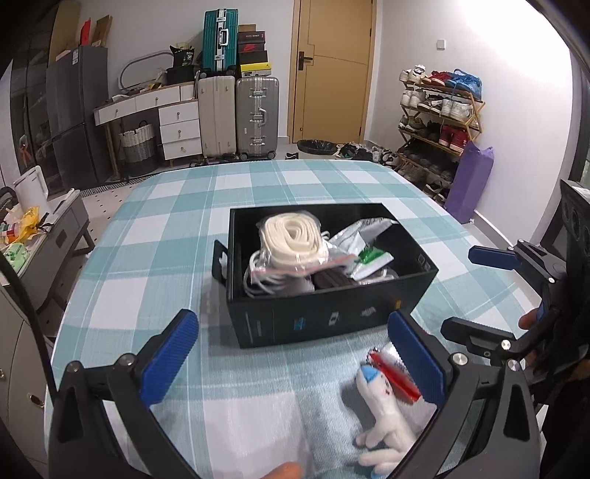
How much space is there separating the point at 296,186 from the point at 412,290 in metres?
0.328

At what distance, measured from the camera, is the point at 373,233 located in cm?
20.7

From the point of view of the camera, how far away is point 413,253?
20.0 centimetres

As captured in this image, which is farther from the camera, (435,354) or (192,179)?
(192,179)

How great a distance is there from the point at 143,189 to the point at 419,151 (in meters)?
1.806

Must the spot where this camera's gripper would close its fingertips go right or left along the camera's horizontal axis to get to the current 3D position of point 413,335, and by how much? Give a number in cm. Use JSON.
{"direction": "right", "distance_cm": 5.1}

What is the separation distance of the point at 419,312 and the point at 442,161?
1.578 metres

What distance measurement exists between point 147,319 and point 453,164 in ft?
5.785

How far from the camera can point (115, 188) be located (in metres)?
1.446

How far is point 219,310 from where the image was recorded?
213 millimetres

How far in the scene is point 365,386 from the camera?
0.445ft

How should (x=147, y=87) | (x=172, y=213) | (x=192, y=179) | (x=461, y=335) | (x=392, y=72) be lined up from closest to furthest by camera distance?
1. (x=461, y=335)
2. (x=172, y=213)
3. (x=192, y=179)
4. (x=147, y=87)
5. (x=392, y=72)

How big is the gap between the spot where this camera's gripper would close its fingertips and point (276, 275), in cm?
4.0

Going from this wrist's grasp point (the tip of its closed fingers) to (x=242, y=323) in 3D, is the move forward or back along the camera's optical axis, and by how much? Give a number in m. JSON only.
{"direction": "forward", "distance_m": 0.024}

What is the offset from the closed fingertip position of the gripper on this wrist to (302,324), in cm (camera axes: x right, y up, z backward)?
(0.7, -2.7, -3.9)

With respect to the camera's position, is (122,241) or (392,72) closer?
(122,241)

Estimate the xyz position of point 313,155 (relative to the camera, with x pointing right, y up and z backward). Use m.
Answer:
(0.113, 0.502, -1.197)

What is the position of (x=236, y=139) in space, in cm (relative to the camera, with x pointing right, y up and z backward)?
(-48.2, 89.0, -172.3)

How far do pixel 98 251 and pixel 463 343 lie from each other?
0.449m

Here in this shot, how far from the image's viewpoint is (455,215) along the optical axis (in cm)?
118.8

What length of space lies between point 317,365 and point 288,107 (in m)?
2.401

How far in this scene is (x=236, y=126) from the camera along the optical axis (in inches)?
64.86

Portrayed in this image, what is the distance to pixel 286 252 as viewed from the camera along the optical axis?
0.568 ft

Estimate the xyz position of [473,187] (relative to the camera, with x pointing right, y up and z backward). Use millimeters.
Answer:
(1115, 358, -1047)

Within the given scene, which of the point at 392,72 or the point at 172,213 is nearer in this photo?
the point at 172,213

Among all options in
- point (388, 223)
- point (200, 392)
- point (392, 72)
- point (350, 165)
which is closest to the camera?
point (200, 392)

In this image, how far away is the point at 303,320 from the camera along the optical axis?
0.543ft
